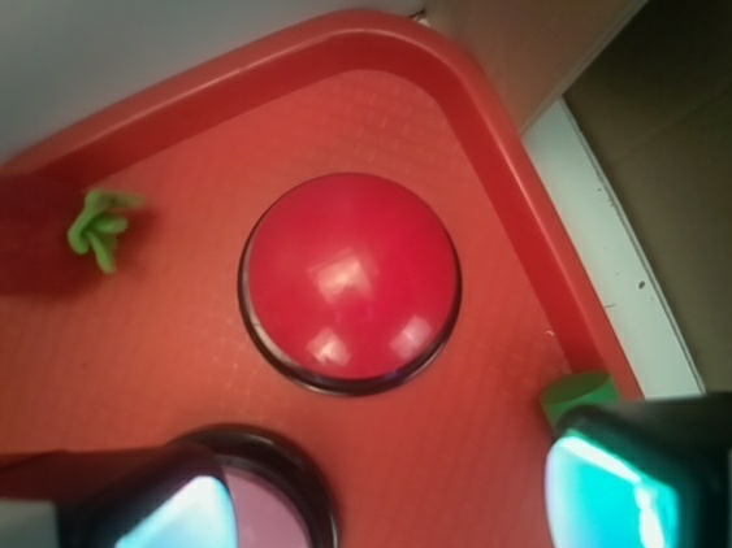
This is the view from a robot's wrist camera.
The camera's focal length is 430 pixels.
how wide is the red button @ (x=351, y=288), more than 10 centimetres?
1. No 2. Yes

1.

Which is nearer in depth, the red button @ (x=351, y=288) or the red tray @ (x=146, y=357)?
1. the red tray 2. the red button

2.

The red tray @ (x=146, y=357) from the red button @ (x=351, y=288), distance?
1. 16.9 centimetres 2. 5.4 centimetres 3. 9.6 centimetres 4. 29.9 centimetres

3.

